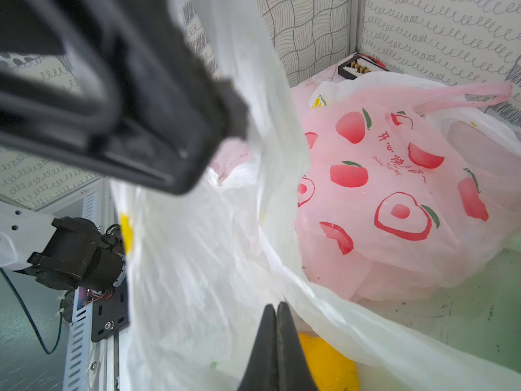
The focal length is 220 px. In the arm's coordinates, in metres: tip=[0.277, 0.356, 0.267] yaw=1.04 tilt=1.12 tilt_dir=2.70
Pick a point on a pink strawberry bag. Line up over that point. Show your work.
Pink strawberry bag: pixel (402, 224)
Spot straight below the gripper: (307, 351)
Offset right in the picture ≈ 0.131 m
Offset up in the picture ≈ 0.116 m
Picture right, in the arm's axes = (cos(yaw), sin(yaw)) = (cos(1.04), sin(1.04)) = (0.506, 0.862)
Picture up, in the arm's axes = (-sin(yaw), cos(yaw)) = (-0.862, 0.506)
Move = offset right × picture right + offset up × picture up = 0.131 × (0.506, 0.862) + 0.116 × (-0.862, 0.506) = (-0.034, 0.172) m
New position = tip + move = (0.277, 0.356) + (-0.034, 0.172) = (0.243, 0.528) m
Distance to move = √((-0.034)² + 0.172²) = 0.175 m
Lined up before the move (within 0.02 m)? 0.175 ≥ 0.02, so no
